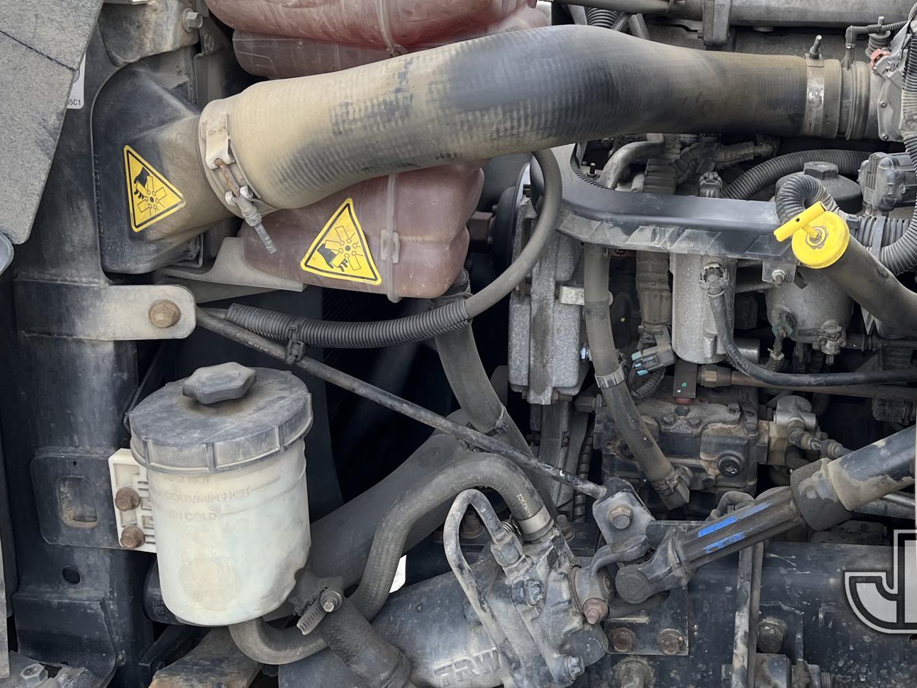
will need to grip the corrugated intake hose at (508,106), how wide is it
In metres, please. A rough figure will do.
0.11

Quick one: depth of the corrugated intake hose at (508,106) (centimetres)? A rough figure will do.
136

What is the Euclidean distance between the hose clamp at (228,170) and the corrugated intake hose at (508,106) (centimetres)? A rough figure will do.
29

